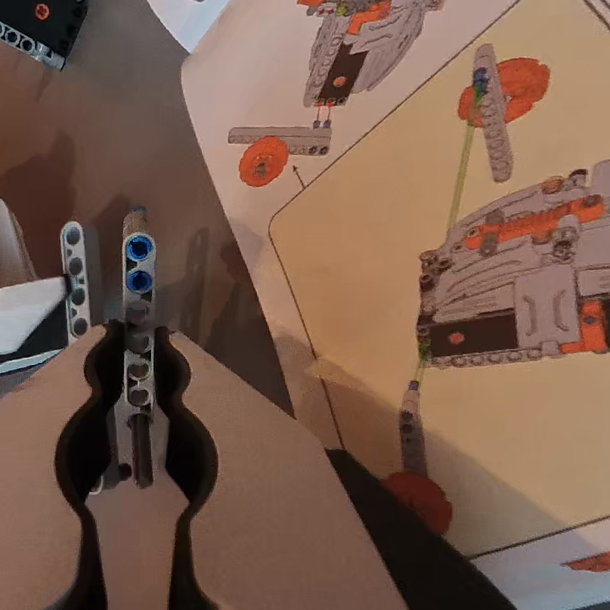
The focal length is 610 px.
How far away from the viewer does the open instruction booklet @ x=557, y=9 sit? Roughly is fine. 0.13 metres
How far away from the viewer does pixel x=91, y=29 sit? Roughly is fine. 0.29 metres
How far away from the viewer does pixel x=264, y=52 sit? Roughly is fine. 0.17 metres
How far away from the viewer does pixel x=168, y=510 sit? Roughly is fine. 0.16 metres
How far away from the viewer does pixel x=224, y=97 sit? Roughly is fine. 0.18 metres
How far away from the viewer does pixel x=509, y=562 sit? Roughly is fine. 0.10 metres
